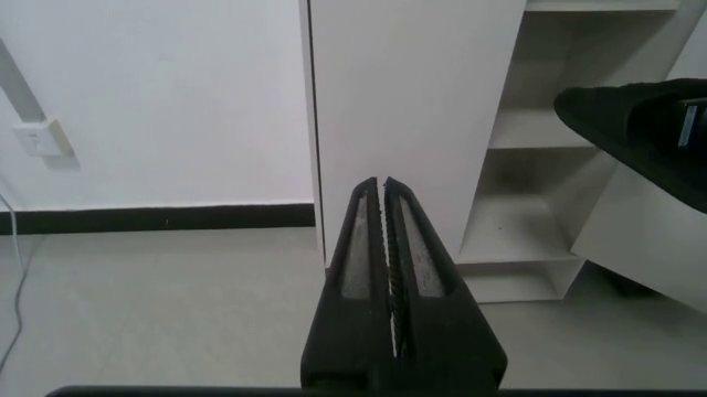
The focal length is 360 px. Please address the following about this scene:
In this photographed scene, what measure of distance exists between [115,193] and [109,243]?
0.345 ft

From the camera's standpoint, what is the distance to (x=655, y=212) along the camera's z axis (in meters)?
0.463

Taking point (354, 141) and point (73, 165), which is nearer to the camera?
point (354, 141)

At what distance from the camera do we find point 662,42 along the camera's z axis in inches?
16.13

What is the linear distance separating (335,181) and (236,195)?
1.097ft

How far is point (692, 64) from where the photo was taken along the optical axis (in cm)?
38.4

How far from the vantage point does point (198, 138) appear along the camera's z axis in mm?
645

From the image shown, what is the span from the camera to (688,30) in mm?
377

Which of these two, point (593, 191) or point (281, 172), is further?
point (281, 172)

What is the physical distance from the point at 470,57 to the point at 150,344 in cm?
61.9

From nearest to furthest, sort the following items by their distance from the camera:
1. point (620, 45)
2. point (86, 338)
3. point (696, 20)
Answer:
point (696, 20)
point (620, 45)
point (86, 338)

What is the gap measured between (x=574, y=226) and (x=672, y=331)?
0.292m

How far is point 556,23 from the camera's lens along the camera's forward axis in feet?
1.795

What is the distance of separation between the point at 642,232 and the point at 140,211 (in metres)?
0.845

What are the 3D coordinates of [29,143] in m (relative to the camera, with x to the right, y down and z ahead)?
(-0.543, -0.097, 0.615)

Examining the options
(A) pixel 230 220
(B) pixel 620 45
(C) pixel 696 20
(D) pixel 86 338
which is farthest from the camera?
(A) pixel 230 220

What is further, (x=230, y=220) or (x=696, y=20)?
(x=230, y=220)

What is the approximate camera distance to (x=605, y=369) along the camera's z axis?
0.575m

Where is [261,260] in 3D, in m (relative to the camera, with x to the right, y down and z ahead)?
(-0.167, 0.115, 0.697)

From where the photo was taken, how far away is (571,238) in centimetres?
57.8

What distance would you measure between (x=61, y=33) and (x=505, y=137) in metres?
0.674

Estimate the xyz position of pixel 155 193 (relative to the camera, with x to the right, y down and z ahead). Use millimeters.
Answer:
(-375, -14, 703)

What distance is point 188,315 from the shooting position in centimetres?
61.5
